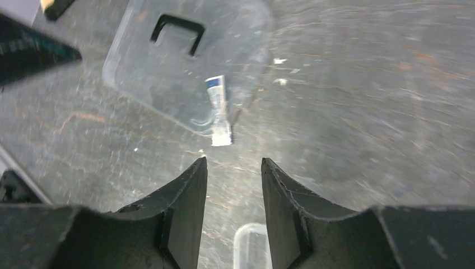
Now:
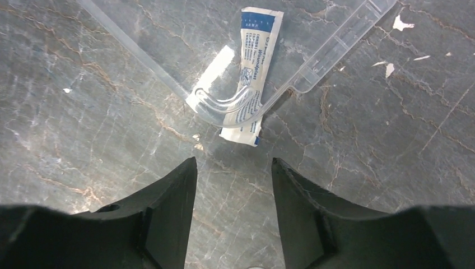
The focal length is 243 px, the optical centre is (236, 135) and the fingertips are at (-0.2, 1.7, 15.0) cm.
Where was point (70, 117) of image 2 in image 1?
[138, 163]
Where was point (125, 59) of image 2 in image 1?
[161, 123]
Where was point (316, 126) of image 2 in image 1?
[258, 122]
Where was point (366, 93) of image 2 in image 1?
[277, 96]
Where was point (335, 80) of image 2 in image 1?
[259, 96]
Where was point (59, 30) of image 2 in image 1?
[131, 121]
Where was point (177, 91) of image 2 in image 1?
[187, 129]
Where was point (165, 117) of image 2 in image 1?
[184, 146]
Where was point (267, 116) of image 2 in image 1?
[233, 126]
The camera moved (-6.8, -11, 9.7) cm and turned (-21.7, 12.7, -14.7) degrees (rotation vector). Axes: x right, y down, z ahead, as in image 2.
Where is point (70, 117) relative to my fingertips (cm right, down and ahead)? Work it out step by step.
In image 1: (138, 163)
Lens distortion: small
Corrected for the turn = (138, 163) rotated by (21.7, -12.7, 14.7) degrees = (69, 28)
Shift in y = 28 - 117 = -89 px
Pixels from centre = 28 - 135 = -107 px
Depth = (focal length * move down - pixels from centre * move ahead) / shift = (243 * (-11) - (-107) * 9.7) / (-89) = (-2673 - (-1037.9)) / (-89) = -1635.1 / (-89) = 18.4 cm
Right of the camera = (x - centre x) * depth / focal length = (70 - 236) * 18.4 / 243 = -12.6 cm
Down from the camera = (y - centre y) * depth / focal length = (117 - 135) * 18.4 / 243 = -1.4 cm
Offset = (right, down, depth) - fingertips = (-12.6, -1.4, 18.4) - (-0.2, 1.7, 15.0) = (-12.4, -3.1, 3.4) cm
Between the fingers? no
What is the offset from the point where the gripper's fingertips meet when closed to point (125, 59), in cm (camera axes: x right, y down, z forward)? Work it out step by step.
In image 1: (161, 123)
Lens distortion: small
Corrected for the turn = (161, 123) rotated by (21.7, -12.7, 14.7) degrees = (103, -15)
Shift in y = -15 - 59 = -74 px
Pixels from centre = -15 - 135 = -150 px
Depth = (focal length * move down - pixels from centre * move ahead) / shift = (243 * (-11) - (-150) * 9.7) / (-74) = (-2673 - (-1455)) / (-74) = -1218 / (-74) = 16.5 cm
Right of the camera = (x - centre x) * depth / focal length = (125 - 236) * 16.5 / 243 = -7.5 cm
Down from the camera = (y - centre y) * depth / focal length = (59 - 135) * 16.5 / 243 = -5.2 cm
Offset = (right, down, depth) - fingertips = (-7.5, -5.2, 16.5) - (-0.2, 1.7, 15.0) = (-7.3, -6.9, 1.5) cm
Between the fingers? no
